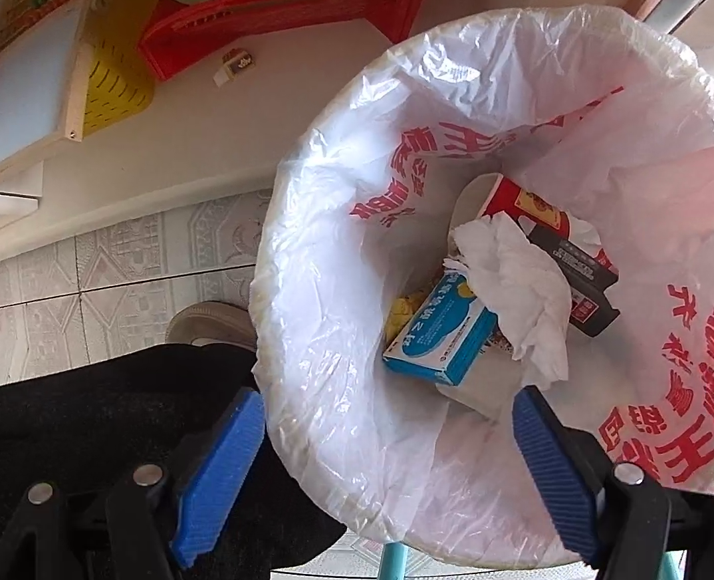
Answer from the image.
the dark packet @ column 581, row 273/the red basket @ column 345, row 4 closer to camera ... The red basket.
camera-to-crumpled white tissue @ column 518, row 283 distance ... 25.2 cm.
range to the red paper cup @ column 516, row 201 ... 27.6 cm.
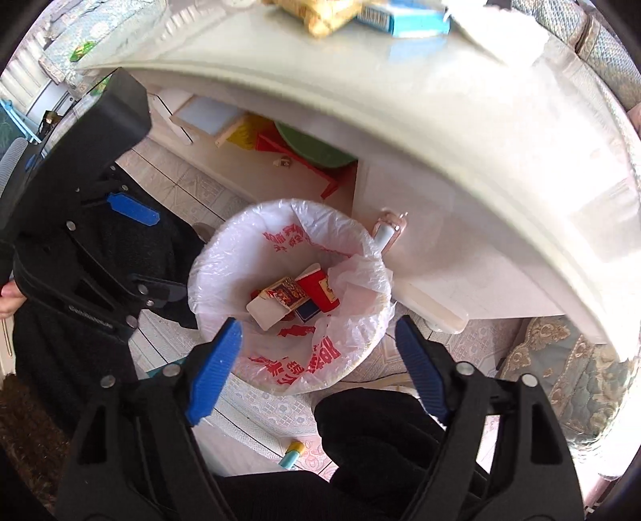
the white plastic bag @ column 208, row 272/the dark blue box @ column 309, row 311 closer to camera ... The white plastic bag.
camera-to-red paper cup @ column 321, row 288 distance ... 44.3 cm.
range to the spot at column 407, row 201 ... 21.6 cm.
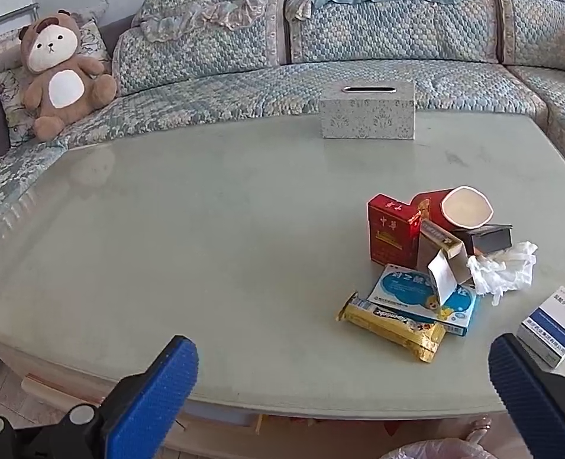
the red paper cup @ column 458, row 208/the spot at column 235, row 209 closer to camera ... The red paper cup @ column 458, row 208.
camera-to-teddy bear @ column 55, row 70 distance ... 145.9 cm.
range to the white-and-blue medicine box @ column 558, row 326 ... 28.7 cm.
